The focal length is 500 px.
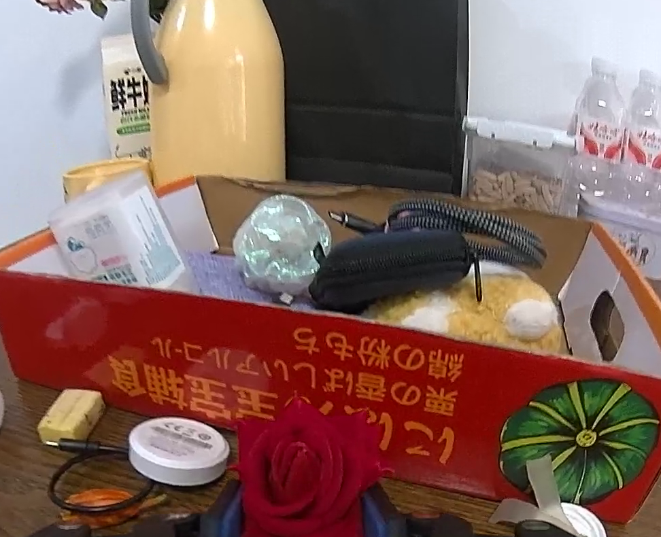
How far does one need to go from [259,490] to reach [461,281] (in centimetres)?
14.9

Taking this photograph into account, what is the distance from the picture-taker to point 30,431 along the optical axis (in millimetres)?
207

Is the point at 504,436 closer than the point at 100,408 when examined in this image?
Yes

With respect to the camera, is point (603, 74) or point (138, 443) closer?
point (138, 443)

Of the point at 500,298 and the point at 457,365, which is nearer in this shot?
the point at 457,365

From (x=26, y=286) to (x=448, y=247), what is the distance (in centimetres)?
19.8

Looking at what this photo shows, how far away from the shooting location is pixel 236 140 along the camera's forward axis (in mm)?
473

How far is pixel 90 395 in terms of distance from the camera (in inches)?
8.58

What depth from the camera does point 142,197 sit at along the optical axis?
0.263m

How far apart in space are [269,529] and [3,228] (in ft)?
3.793

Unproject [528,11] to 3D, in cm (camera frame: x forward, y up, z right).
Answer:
(54.3, 33.4, 24.6)

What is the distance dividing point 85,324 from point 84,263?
0.071m

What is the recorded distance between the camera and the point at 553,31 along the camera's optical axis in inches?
21.29

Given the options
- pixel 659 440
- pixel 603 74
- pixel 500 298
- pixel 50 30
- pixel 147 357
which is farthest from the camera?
pixel 50 30

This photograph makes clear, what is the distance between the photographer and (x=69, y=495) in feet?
0.559

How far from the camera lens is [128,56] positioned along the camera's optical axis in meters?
0.557

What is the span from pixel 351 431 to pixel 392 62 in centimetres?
47.8

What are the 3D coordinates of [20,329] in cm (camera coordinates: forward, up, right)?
(22.9, -2.5, -16.2)

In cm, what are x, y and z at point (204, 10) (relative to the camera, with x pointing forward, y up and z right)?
(43.3, 25.5, -11.4)

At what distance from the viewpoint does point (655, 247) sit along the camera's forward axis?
45.5 centimetres

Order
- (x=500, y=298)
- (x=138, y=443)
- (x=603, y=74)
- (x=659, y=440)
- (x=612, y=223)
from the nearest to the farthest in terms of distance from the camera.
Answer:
(x=659, y=440) < (x=138, y=443) < (x=500, y=298) < (x=612, y=223) < (x=603, y=74)

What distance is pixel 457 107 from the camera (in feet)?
1.670

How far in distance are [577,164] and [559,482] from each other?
432 millimetres
